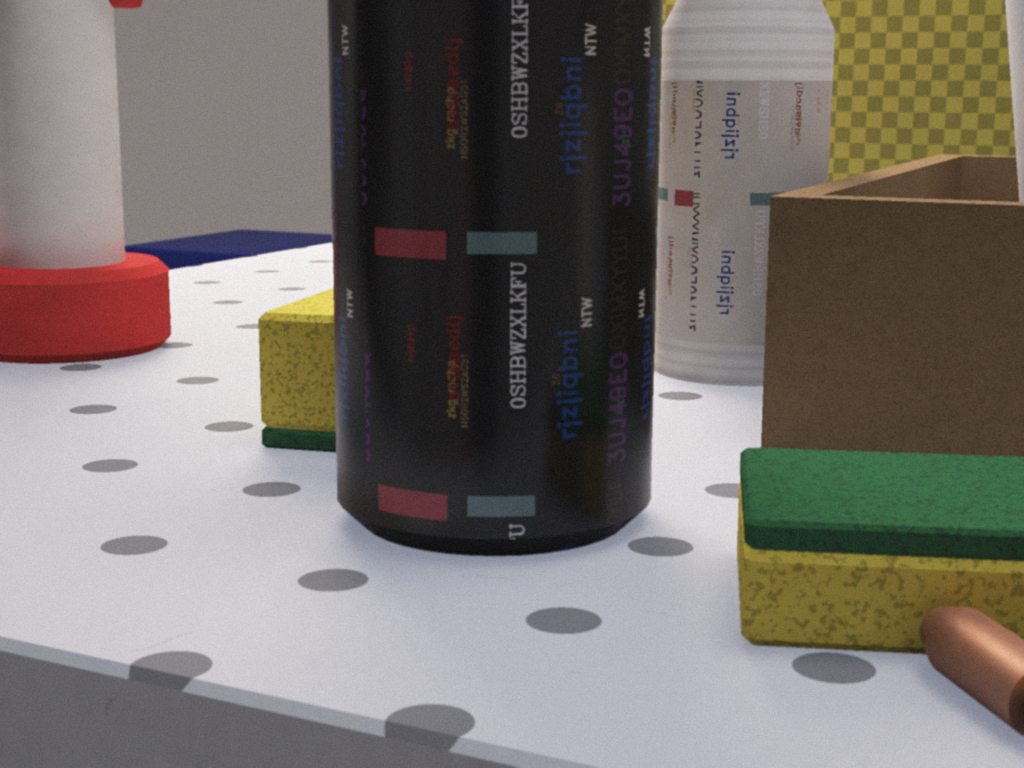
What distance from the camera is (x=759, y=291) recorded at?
531 mm

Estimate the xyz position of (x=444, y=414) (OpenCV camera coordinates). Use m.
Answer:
(-0.015, 0.007, 0.332)

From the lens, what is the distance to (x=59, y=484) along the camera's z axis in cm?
40.3

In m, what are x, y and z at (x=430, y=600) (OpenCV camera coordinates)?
(-0.017, 0.045, 0.314)

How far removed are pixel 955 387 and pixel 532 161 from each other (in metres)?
0.16

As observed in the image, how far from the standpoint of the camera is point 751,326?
53.3 centimetres

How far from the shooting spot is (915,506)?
29.2cm

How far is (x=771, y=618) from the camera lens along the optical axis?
11.24 inches

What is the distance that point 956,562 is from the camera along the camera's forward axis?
0.918 feet

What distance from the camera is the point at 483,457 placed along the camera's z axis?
13.08 inches

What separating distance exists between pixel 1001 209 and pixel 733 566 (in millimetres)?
138

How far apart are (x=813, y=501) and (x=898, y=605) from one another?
0.03 m

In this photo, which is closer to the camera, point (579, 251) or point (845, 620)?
point (845, 620)

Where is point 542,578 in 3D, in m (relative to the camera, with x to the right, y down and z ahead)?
(0.007, 0.043, 0.328)

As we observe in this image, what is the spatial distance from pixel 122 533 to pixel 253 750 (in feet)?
0.36

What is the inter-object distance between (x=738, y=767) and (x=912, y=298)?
21.4 centimetres

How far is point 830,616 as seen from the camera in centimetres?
28.4

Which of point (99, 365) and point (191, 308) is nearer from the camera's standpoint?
point (99, 365)

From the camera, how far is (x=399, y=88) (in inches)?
12.66

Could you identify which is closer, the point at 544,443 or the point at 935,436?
the point at 544,443

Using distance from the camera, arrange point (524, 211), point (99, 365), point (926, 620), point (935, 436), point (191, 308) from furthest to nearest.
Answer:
point (191, 308), point (99, 365), point (935, 436), point (524, 211), point (926, 620)

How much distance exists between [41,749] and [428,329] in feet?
0.39

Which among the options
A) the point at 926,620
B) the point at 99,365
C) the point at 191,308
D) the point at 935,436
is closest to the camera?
the point at 926,620
